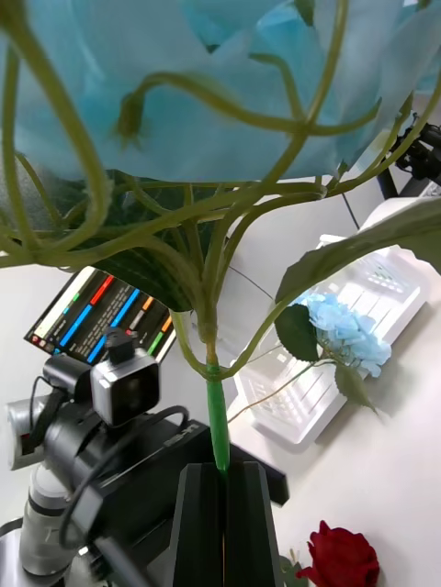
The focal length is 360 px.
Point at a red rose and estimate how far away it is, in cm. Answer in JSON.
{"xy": [335, 557], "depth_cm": 40.6}
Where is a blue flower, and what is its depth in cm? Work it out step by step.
Pixel: (354, 339)
Edge pixels: (329, 350), (354, 311)
Apparent span = √((354 - 329)² + (350 - 311)²) = 46 px
True span ≈ 7.4 cm
Distance = focal length · true span / apparent span = 360 · 7.4 / 46 = 57.9 cm
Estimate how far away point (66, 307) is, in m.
1.85
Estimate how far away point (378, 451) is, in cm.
50.6
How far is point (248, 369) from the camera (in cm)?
82.7
